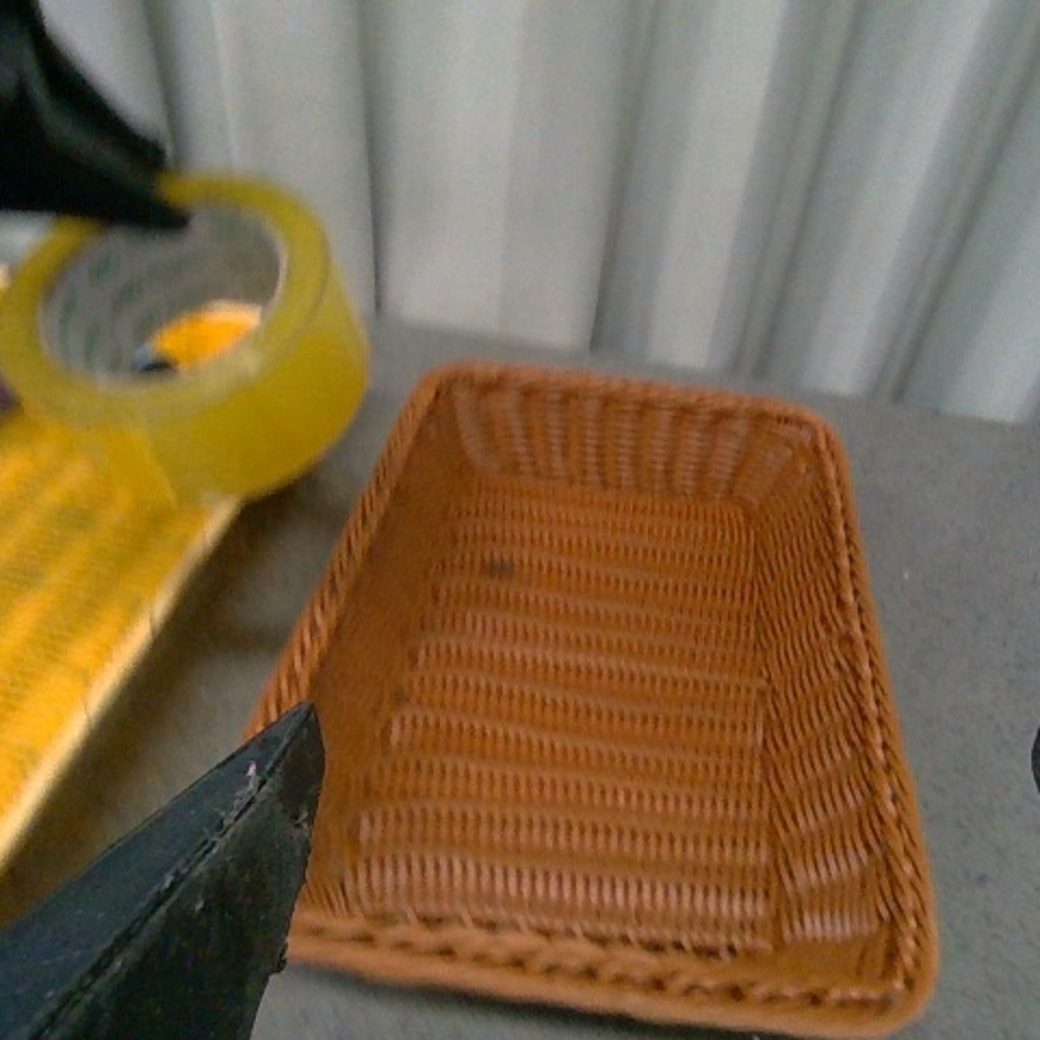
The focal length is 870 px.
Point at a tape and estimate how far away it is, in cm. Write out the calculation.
Location: (235, 423)
Endpoints: (28, 410), (342, 284)
Apparent size = √((342 - 28)² + (410 - 284)²) = 338 px
Real size ≈ 10.7 cm
Distance from the camera = focal length · real size / apparent size = 870 · 10.7 / 338 = 27.5 cm
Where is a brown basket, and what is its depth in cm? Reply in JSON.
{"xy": [586, 659], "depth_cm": 41.8}
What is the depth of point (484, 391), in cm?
50.3
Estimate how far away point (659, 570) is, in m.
0.471
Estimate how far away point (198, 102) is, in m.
0.600
